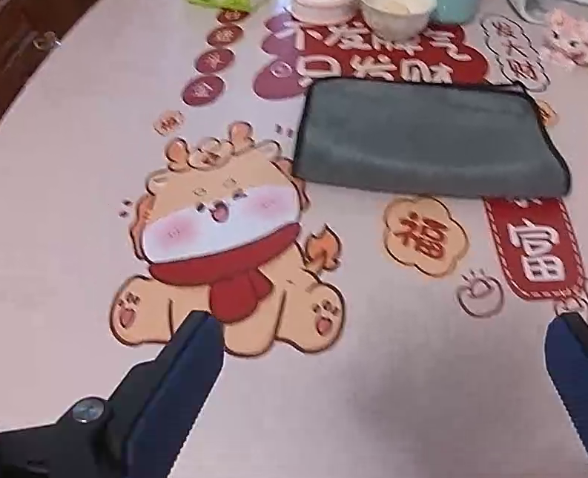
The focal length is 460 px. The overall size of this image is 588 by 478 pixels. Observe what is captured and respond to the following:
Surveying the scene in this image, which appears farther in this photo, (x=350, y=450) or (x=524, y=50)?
(x=524, y=50)

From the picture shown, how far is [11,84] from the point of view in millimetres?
1368

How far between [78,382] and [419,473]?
0.285 metres

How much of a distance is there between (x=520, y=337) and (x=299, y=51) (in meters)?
0.465

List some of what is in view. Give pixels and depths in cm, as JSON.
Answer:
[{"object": "pink table", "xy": [27, 213], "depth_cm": 45.5}, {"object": "pink plush toy", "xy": [572, 38], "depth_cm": 53.3}, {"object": "grey towel", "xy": [427, 139], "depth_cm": 47.5}, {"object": "white bowl", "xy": [397, 5], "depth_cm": 60.0}]

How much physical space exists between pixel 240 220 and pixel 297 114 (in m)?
0.160

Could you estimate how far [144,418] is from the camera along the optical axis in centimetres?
8.2

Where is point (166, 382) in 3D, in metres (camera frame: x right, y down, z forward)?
(-0.028, 0.031, 0.092)

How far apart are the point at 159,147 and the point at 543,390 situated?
18.13 inches

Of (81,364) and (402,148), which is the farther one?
(402,148)

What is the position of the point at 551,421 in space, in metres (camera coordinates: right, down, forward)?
(0.201, 0.156, 0.309)

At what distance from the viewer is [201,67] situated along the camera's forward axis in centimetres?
58.4

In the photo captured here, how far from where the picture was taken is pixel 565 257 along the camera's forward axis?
0.394 metres

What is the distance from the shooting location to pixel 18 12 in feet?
4.321

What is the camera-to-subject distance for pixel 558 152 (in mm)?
435

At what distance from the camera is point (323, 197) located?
448mm

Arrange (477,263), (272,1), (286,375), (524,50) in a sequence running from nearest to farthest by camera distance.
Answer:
(286,375)
(477,263)
(524,50)
(272,1)

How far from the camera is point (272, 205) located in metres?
0.447
